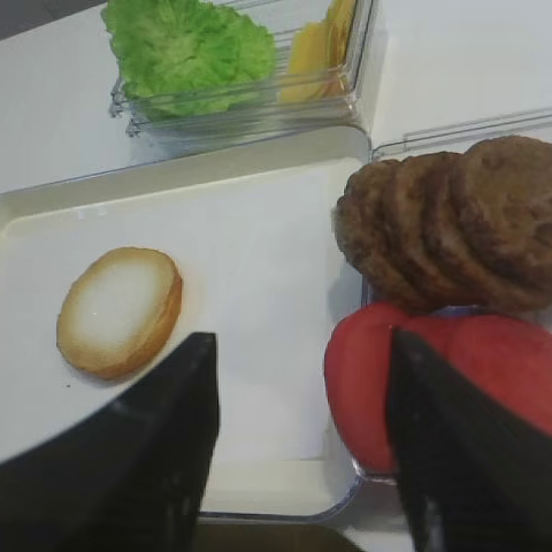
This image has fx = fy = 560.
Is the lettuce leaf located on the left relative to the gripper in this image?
Yes

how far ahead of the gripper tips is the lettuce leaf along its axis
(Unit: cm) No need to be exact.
About 39cm

